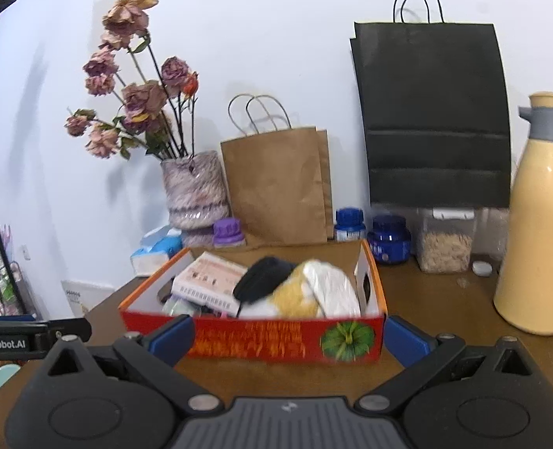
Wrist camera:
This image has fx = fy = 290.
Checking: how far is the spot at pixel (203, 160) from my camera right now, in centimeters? 54.4 centimeters.
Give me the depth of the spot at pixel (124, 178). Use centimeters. 74.6 centimeters.
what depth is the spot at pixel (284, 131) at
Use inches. 20.0 inches.
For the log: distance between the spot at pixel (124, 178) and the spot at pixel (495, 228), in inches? 37.1 inches.
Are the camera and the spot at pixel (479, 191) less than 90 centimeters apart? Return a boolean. True
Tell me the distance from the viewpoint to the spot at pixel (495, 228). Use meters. 0.483 meters.
